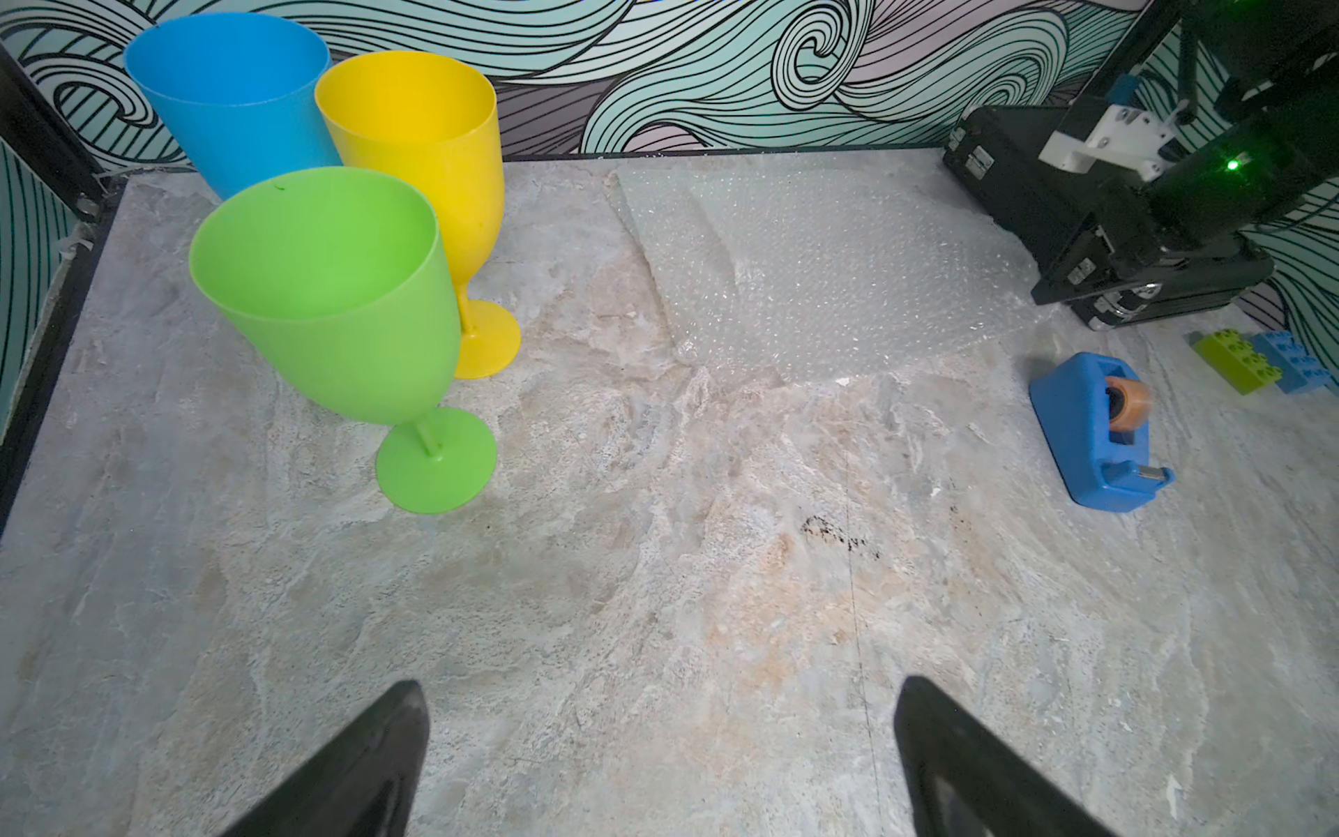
Looking at the picture, what's the actual width of the green goblet? Answer: around 7.6 centimeters
Could you estimate how far the green goblet is from the camera? Answer: around 21.0 centimeters
If you stretched a string from the green goblet at (x=318, y=257) straight to the bubble wrap at (x=820, y=274), how long would it be? Answer: around 40.4 centimeters
